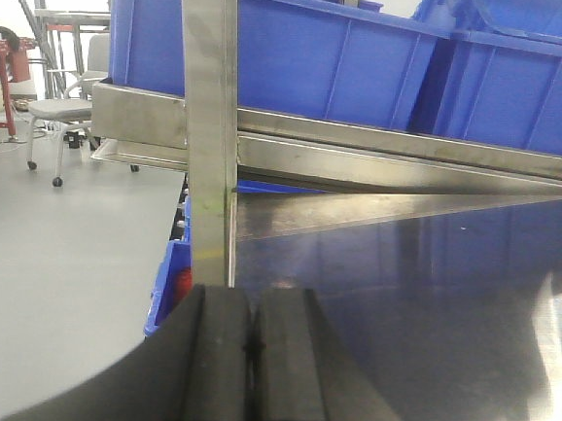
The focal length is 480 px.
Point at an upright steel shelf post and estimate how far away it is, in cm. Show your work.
Pixel: (209, 141)
Edges: (188, 140), (237, 140)
Size in the image = 237 - 188 = 49 px
Real size ≈ 6.4 cm
Depth = focal length * real size / size in the image = 480 * 6.4 / 49 = 62.7 cm
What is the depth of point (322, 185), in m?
0.67
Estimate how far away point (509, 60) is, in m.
0.67
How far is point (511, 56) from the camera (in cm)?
66.6
